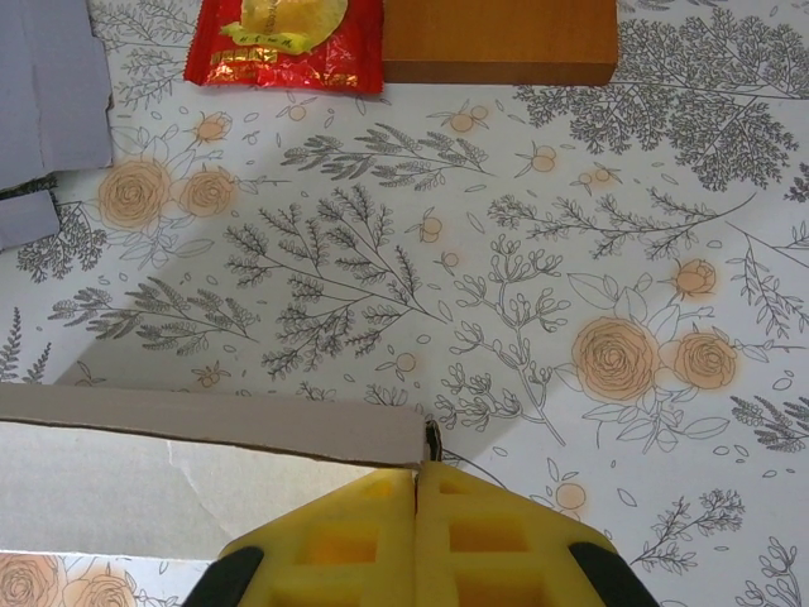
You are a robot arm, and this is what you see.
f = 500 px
Question: Fingertips to the box at <191, 474>: how far?
Answer: 1.7 inches.

